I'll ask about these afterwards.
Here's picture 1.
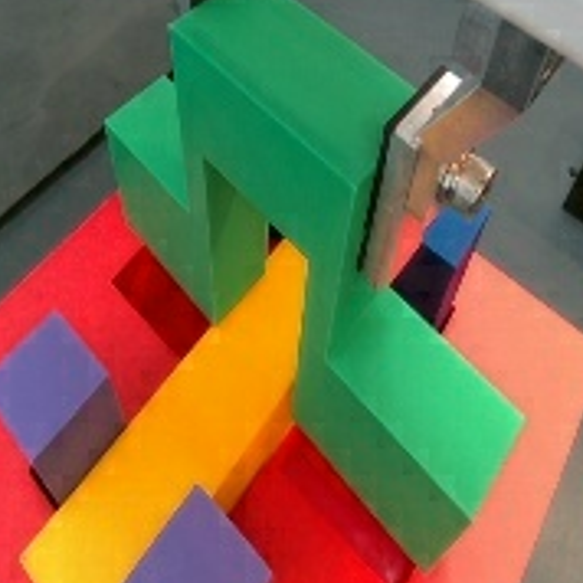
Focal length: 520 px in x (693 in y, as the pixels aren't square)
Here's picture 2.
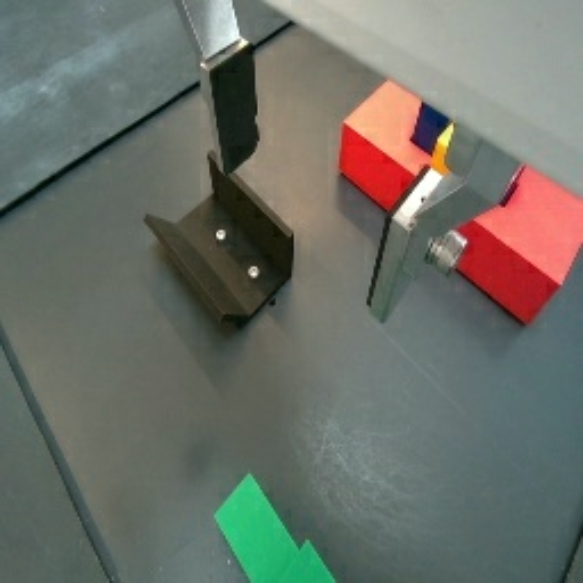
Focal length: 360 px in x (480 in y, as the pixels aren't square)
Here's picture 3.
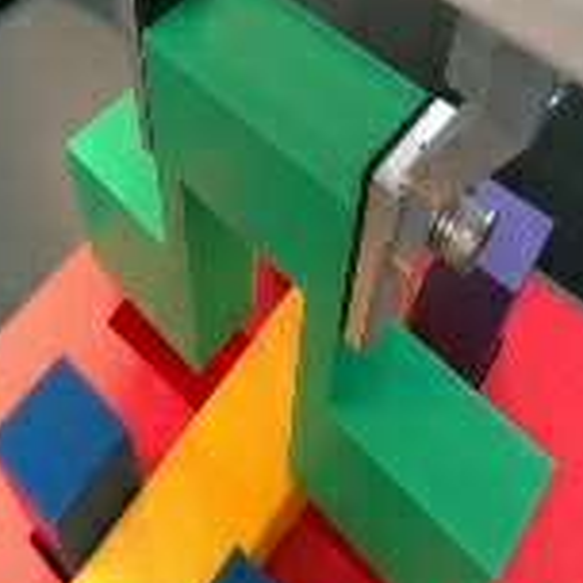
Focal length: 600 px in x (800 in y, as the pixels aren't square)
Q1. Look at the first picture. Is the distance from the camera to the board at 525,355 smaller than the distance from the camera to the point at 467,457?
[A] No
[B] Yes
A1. [A] No

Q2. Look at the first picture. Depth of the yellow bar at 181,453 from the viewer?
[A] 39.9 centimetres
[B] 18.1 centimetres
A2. [B] 18.1 centimetres

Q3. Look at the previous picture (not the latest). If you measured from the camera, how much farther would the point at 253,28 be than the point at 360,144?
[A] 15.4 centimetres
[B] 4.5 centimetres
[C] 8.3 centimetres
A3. [A] 15.4 centimetres

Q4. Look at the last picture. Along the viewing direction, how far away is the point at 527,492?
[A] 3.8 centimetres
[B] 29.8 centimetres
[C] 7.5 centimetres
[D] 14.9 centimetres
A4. [D] 14.9 centimetres

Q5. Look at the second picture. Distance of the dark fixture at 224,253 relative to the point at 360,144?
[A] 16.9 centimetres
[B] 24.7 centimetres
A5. [A] 16.9 centimetres

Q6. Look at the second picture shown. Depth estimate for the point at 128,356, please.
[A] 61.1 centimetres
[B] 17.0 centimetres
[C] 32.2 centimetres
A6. [C] 32.2 centimetres

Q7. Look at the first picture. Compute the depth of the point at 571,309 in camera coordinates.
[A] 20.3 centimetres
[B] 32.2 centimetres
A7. [B] 32.2 centimetres

